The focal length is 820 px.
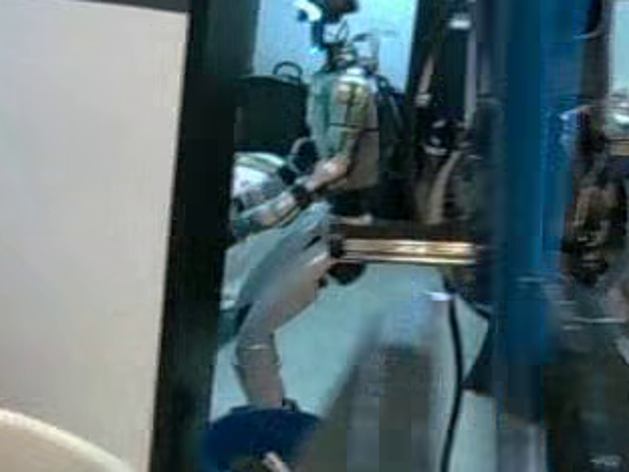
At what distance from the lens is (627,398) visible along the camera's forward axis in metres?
0.077

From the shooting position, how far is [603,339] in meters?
0.085

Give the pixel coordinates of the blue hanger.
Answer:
(533, 124)

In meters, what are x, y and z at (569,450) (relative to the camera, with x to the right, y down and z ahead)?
(0.024, 0.020, 0.076)

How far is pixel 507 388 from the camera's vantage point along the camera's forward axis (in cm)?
8.8

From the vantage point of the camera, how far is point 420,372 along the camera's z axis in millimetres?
87

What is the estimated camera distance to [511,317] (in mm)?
87

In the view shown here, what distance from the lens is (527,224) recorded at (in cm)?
9.4

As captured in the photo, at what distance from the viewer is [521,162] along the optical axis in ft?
0.294

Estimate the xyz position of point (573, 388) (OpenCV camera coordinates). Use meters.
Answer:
(0.025, 0.015, 0.079)

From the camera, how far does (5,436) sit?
61.4 cm
